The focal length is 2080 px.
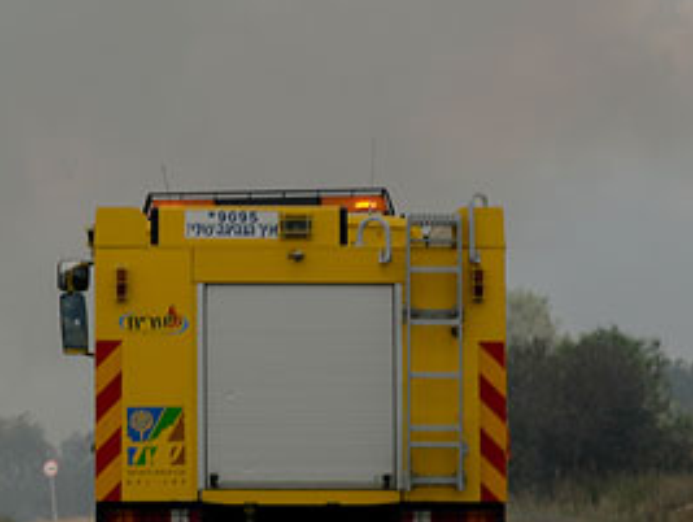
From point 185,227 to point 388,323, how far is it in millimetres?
1453

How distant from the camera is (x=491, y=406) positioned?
13.6 meters

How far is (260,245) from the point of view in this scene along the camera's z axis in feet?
44.5

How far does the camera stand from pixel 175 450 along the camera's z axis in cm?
1340

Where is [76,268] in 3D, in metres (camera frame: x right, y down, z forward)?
(-1.78, 0.06, 13.68)

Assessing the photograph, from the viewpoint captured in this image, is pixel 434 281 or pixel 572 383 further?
pixel 572 383

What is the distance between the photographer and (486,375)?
13529mm

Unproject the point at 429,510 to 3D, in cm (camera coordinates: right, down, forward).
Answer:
(53, 159, 1347)

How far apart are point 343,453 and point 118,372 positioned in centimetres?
154

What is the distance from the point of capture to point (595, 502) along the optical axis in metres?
53.8

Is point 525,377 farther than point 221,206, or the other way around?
point 525,377

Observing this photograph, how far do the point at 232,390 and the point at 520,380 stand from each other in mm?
59423

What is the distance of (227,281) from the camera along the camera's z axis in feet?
44.3

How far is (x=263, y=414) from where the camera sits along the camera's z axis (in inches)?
530

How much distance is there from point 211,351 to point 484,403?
179cm

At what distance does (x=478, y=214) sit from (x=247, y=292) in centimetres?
158

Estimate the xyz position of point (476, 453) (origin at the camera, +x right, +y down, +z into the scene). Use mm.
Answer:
(828, 1230, 13522)

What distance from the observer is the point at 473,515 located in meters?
13.5

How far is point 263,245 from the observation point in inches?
534

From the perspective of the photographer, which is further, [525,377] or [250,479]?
[525,377]

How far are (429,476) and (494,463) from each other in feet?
1.41
